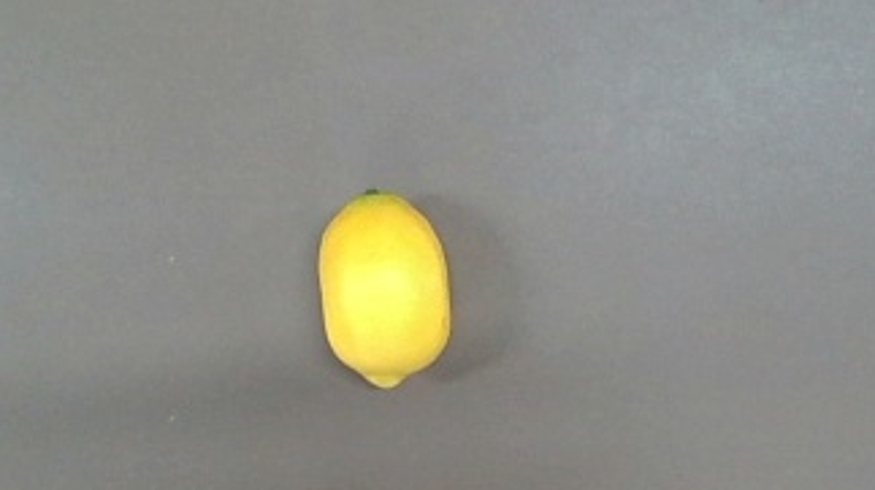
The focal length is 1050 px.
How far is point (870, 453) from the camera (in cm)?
53.2
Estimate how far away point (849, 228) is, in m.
0.513
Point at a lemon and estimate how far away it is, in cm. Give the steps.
Pixel: (383, 258)
Opposite edges: (384, 193), (384, 388)
Apparent size = 388 - 193 = 195 px
Real size ≈ 9.1 cm
Distance = focal length * real size / apparent size = 1050 * 9.1 / 195 = 49.0 cm
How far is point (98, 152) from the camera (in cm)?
52.8
